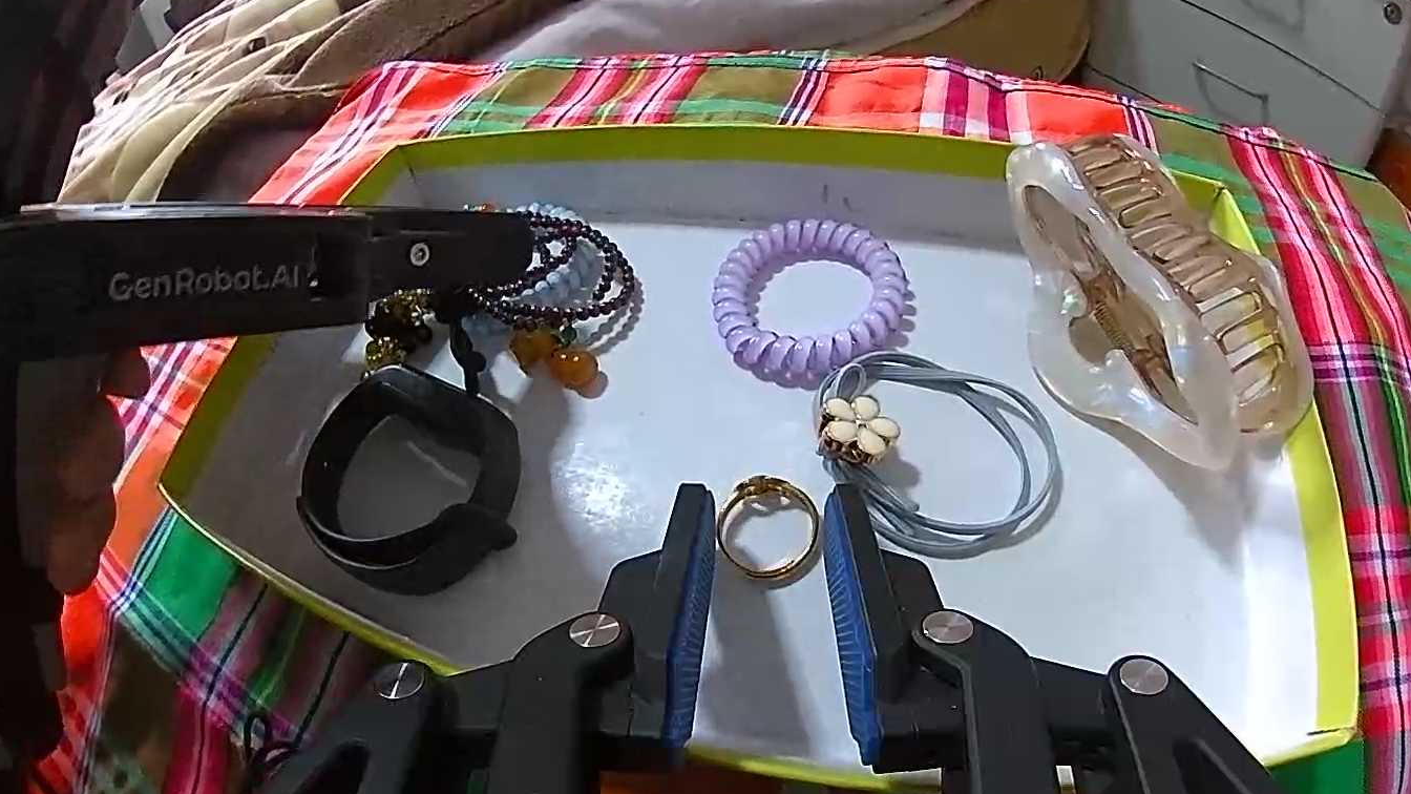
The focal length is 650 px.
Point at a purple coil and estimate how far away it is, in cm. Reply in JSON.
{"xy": [765, 352], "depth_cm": 15.7}
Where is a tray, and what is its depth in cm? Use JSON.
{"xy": [1220, 575], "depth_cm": 11.3}
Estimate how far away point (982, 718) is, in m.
0.06
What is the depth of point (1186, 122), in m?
0.22
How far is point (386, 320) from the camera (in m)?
0.17
